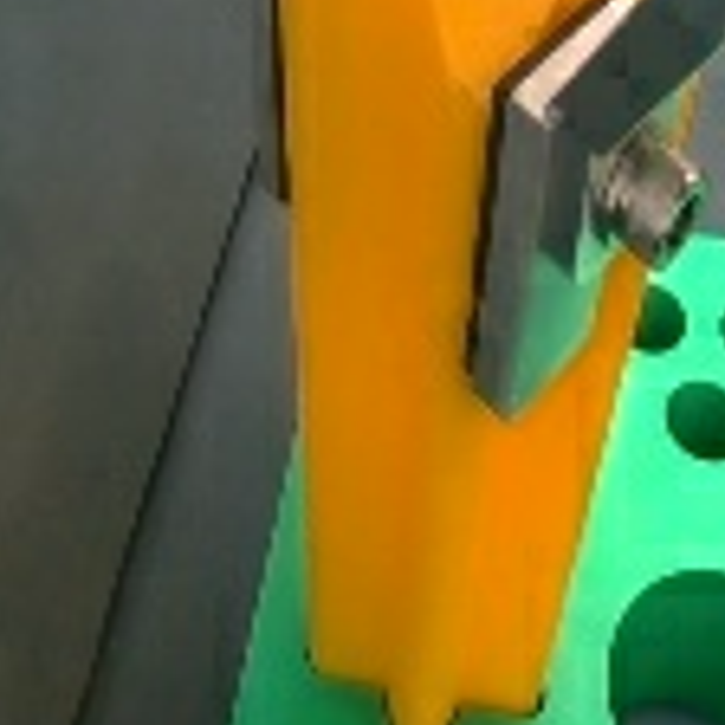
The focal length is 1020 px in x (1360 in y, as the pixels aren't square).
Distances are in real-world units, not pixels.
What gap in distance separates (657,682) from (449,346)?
149mm

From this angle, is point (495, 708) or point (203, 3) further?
point (203, 3)

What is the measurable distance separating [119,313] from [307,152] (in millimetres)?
205

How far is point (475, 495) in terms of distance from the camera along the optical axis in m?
0.177

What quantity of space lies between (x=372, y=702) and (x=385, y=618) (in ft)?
0.131

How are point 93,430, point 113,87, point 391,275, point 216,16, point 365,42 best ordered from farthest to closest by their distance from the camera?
1. point 216,16
2. point 113,87
3. point 93,430
4. point 391,275
5. point 365,42

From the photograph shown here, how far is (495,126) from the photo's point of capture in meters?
0.129

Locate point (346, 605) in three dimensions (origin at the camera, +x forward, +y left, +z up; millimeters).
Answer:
(202, 3, -37)

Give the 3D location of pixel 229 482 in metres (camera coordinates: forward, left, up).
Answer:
(0.333, 0.044, -0.030)

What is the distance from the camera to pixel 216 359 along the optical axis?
0.361m

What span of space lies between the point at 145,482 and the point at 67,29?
4.78 inches

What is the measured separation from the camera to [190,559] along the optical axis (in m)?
0.318

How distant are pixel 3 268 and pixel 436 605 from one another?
0.177 meters

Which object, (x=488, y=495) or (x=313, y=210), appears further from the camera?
(x=488, y=495)

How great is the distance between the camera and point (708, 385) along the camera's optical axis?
28.3 cm

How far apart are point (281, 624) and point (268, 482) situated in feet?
0.288

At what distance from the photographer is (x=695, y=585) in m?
0.254

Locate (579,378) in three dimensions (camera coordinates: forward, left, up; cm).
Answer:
(16.4, -3.5, -0.2)

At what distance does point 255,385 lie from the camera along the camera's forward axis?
35.5 centimetres

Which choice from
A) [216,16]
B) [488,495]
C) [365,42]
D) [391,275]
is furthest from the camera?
[216,16]

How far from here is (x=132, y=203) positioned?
0.352 meters

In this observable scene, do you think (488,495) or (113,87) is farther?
(113,87)

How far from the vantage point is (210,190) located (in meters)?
0.384
